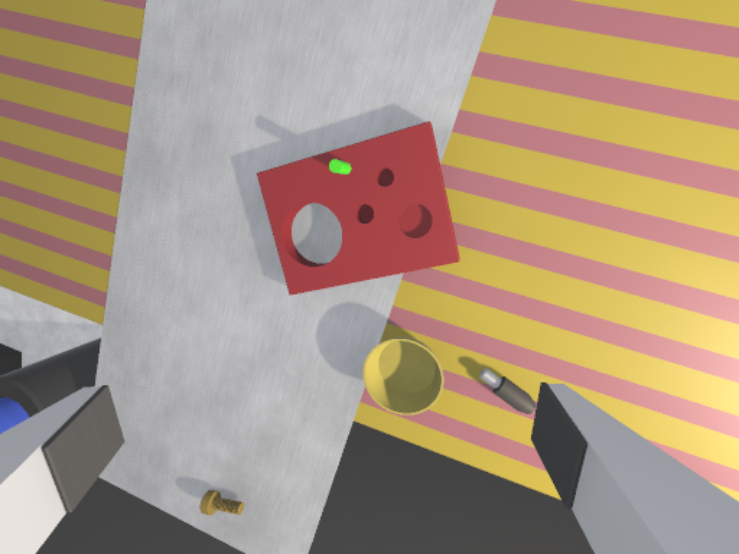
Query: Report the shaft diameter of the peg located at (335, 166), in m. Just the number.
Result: 0.008
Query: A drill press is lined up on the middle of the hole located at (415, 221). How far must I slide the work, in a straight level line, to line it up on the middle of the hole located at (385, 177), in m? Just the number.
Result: 0.034
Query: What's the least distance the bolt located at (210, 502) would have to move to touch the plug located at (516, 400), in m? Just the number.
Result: 0.234
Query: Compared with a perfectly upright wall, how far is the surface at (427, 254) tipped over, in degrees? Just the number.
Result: 90
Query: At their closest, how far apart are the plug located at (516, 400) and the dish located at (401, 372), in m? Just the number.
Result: 0.026
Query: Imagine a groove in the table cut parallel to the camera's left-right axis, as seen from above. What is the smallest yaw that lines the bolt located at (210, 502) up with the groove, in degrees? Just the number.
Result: 0
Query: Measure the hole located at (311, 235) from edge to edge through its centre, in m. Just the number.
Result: 0.044
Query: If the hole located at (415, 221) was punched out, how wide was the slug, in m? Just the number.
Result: 0.022
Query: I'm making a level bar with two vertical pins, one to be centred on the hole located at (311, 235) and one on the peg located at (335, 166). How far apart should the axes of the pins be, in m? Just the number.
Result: 0.050
